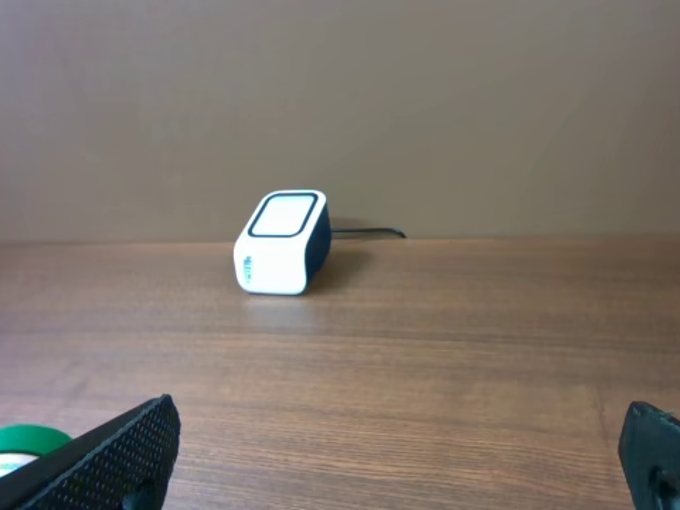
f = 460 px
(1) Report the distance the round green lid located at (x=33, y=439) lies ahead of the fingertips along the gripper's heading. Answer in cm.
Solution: About 12.8 cm.
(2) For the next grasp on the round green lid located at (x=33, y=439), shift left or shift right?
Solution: Left.
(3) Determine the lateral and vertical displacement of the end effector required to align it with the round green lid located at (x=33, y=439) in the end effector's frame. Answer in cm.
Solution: 22.0 cm to the left and 14.3 cm down.
